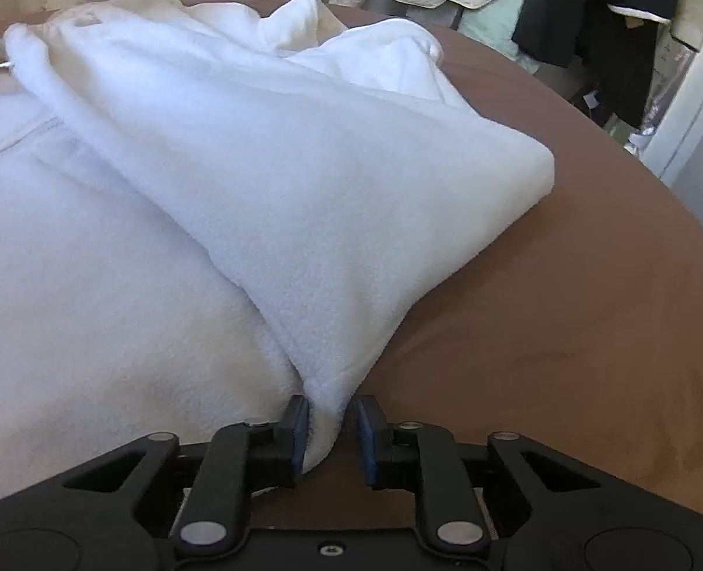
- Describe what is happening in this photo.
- A black two-fingered gripper is at the bottom of the view, with its jaws at the edge of a soft white piece of fabric. The fabric is partly folded over itself and lies on a smooth brown covering. In the top right corner there are dark cloth items and some clutter in the background.
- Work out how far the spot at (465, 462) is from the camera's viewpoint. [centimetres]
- 8.7 cm.
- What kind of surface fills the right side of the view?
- It is a surface with a plain brown covering that looks like cloth.
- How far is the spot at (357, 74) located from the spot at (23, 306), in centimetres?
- 28.3 cm.
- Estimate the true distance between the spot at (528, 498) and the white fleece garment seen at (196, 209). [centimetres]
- 15.2 cm.
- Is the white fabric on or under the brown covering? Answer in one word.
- On
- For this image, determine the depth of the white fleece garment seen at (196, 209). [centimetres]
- 16.6 cm.
